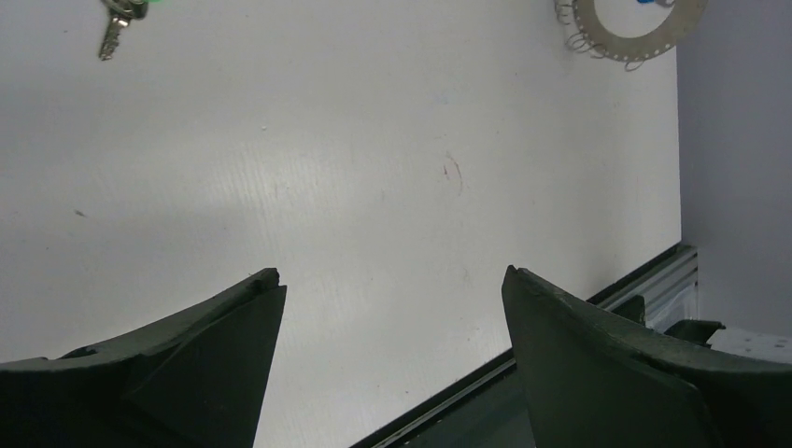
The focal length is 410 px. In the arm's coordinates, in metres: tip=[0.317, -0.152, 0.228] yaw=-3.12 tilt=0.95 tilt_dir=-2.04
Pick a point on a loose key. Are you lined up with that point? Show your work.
Loose key: at (112, 29)
Where the gripper would land, going straight down: (257, 236)
Offset right in the picture ≈ -0.090 m
Offset up in the picture ≈ 0.140 m
Picture right, in the arm's axes = (cos(yaw), sin(yaw)) = (cos(-3.12), sin(-3.12)) = (-1.000, -0.022)
Picture up, in the arm's axes = (-sin(yaw), cos(yaw)) = (0.022, -1.000)
Move = offset right × picture right + offset up × picture up = -0.090 × (-1.000, -0.022) + 0.140 × (0.022, -1.000) = (0.093, -0.138) m
New position = tip + move = (0.317, -0.152) + (0.093, -0.138) = (0.410, -0.290) m
Length of the move = √(0.093² + (-0.138)²) = 0.166 m
Lined up (within 0.02 m)? 0.166 ≥ 0.02, so no
